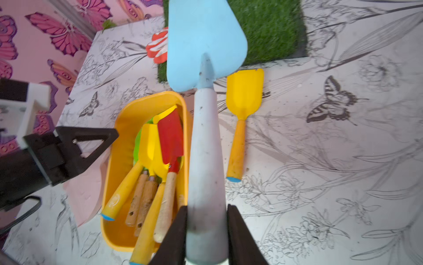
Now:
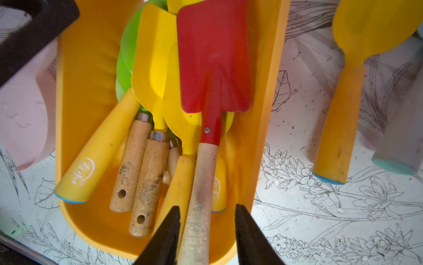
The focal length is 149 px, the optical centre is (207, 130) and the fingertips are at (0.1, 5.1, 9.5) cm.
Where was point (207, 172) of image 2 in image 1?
[169, 185]
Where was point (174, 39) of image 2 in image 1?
[157, 133]
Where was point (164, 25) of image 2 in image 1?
[152, 129]
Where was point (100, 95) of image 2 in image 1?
[125, 168]
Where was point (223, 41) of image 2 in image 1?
[175, 128]
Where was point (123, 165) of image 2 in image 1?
[133, 198]
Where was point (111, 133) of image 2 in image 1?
[128, 181]
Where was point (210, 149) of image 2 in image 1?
[171, 174]
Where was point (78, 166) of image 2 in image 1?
[112, 198]
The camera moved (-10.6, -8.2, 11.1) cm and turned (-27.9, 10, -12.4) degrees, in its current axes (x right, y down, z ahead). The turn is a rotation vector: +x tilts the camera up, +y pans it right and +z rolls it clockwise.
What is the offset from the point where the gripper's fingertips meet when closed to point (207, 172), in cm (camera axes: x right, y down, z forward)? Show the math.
Match in image 1: (169, 185)
Lens distortion: small
Corrected for the turn = (169, 185) rotated by (27.9, -10, 12.4) degrees = (138, 99)
Parallax in y = 99 − 172 = -73 px
Pixels from centre = 99 − 130 = -31 px
Depth = (focal length × move down − pixels from centre × move ahead) ÷ parallax = (149 × (-8.2) − (-31) × 11.1) ÷ (-73) = (-1221.8 − (-344.1)) ÷ (-73) = -877.7 ÷ (-73) = 12.0 cm
Right of the camera ≈ -0.1 cm
Down from the camera ≈ 3.2 cm
From the fingertips = (right, down, depth) − fingertips = (-0.1, 3.2, 12.0) − (0.1, 5.1, 9.5) = (-0.2, -1.9, 2.5) cm
Is that point where the fingertips would close? no
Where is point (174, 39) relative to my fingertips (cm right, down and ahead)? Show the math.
Match in image 1: (157, 133)
Lens distortion: small
Corrected for the turn = (157, 133) rotated by (27.9, -10, 12.4) degrees = (125, 34)
Parallax in x = 125 − 174 = -49 px
Pixels from centre = 125 − 207 = -82 px
Depth = (focal length × move right − pixels from centre × move ahead) ÷ parallax = (149 × (-10.6) − (-82) × 11.1) ÷ (-49) = (-1579.4 − (-910.2)) ÷ (-49) = -669.2 ÷ (-49) = 13.7 cm
Right of the camera ≈ -3.1 cm
Down from the camera ≈ -7.7 cm
From the fingertips = (right, down, depth) − fingertips = (-3.1, -7.7, 13.7) − (0.1, 5.1, 9.5) = (-3.2, -12.8, 4.2) cm
Is that point where the fingertips would close? no
